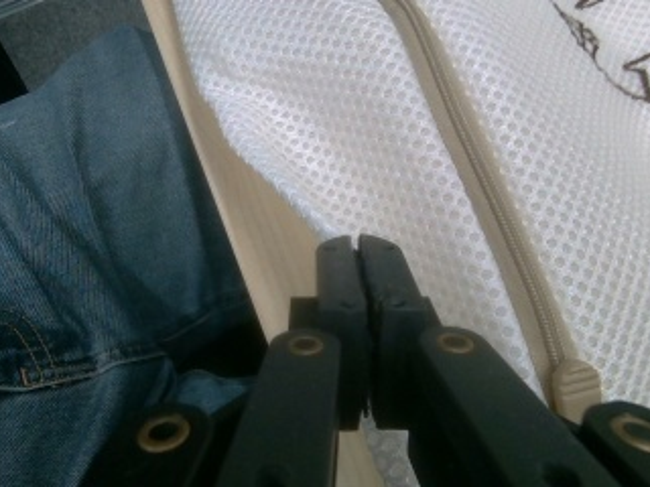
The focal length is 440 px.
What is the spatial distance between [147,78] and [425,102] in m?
0.19

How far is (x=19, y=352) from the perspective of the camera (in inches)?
8.15

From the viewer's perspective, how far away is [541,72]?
0.17m

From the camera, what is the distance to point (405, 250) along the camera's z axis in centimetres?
13.4

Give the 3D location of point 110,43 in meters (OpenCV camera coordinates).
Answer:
(-0.130, -0.122, 0.263)

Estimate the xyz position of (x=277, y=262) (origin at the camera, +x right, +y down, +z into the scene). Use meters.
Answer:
(-0.015, 0.006, 0.138)

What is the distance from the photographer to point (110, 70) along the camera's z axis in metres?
0.26

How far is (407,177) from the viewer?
5.25 inches

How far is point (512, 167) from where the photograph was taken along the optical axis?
138 millimetres

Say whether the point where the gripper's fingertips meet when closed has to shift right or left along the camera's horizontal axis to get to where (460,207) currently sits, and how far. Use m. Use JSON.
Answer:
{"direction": "right", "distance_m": 0.032}

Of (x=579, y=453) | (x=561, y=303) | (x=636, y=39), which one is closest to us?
(x=579, y=453)

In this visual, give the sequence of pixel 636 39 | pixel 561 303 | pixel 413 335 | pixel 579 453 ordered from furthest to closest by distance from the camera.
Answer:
pixel 636 39, pixel 561 303, pixel 413 335, pixel 579 453

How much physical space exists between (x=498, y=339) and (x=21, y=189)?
24.4cm

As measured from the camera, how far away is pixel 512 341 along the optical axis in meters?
0.12

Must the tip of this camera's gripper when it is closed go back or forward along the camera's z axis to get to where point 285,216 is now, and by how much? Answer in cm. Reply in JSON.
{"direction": "forward", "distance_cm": 3.1}

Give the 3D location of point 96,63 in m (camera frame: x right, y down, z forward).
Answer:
(-0.137, -0.108, 0.259)

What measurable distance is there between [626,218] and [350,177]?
0.326 feet

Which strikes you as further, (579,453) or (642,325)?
(642,325)

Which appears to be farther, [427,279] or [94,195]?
[94,195]

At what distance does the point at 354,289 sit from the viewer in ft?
0.29

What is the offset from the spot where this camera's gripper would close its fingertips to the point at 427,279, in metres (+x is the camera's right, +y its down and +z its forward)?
(0.024, 0.002, 0.017)

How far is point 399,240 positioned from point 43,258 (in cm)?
18.9

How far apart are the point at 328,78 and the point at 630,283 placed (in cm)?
12.1

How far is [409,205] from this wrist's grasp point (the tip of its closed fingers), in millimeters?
34

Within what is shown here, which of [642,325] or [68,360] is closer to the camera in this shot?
[642,325]

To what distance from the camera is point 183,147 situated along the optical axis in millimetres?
247

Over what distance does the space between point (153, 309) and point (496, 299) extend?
18.8cm
